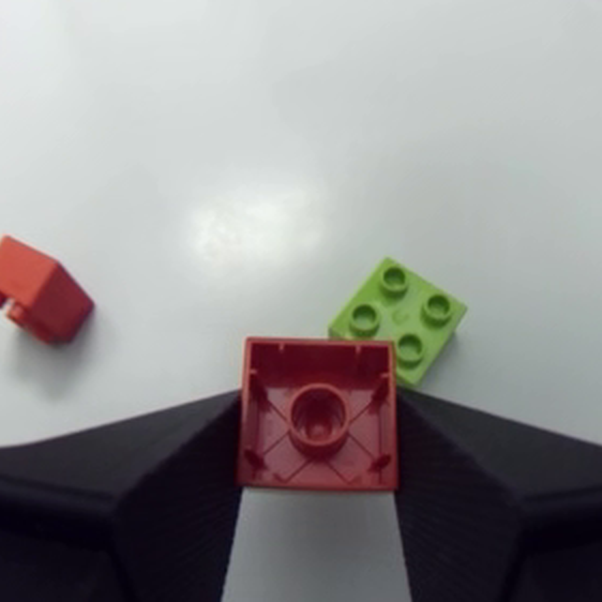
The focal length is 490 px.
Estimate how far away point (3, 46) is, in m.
0.280
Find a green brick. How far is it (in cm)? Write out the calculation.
Location: (401, 309)
Opposite edges: (357, 292), (440, 349)
Apparent size = sqrt((440 - 357)^2 + (349 - 292)^2) = 101 px
Real size ≈ 3.1 cm
Depth = focal length * real size / apparent size = 490 * 3.1 / 101 = 15.0 cm
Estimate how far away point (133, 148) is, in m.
0.211
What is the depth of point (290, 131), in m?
0.211
